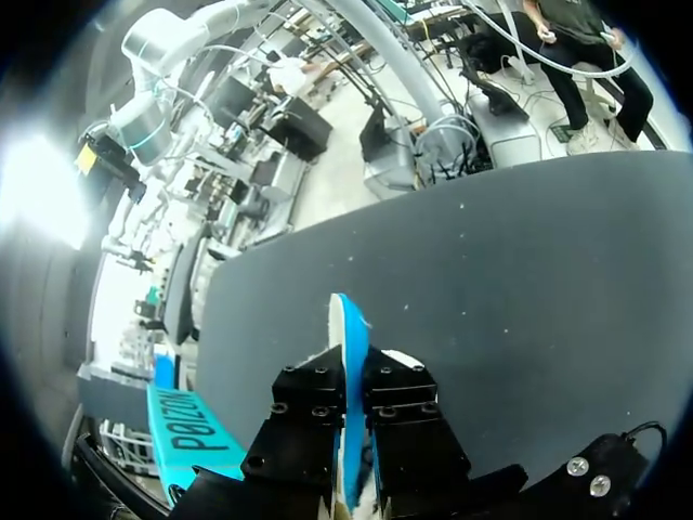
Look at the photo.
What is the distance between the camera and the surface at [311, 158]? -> 1.99 m.
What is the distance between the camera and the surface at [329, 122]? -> 2.15 m.
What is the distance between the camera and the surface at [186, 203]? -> 2.66 m.
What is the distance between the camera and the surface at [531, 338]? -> 0.12 m.
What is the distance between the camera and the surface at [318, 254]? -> 0.29 m.
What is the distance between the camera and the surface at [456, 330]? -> 0.15 m.
